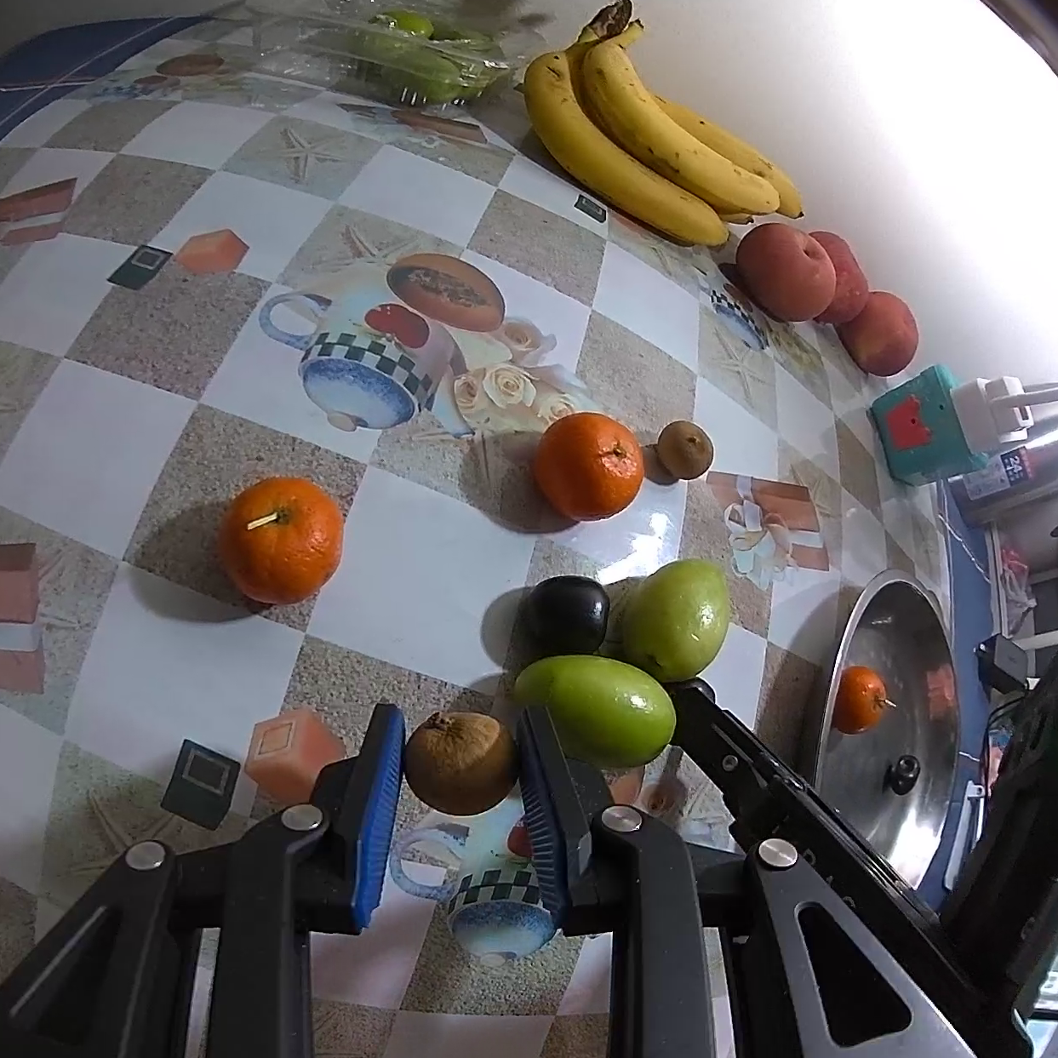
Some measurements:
After a horizontal mirror of the image, is the small round brown fruit at (461, 763) found to the right or left of the tangerine at (282, 529)? Answer: left
Picture this frame reflected across its horizontal center line. On which side of the tangerine at (282, 529), right or left, does the small round brown fruit at (461, 763) land? Answer: right
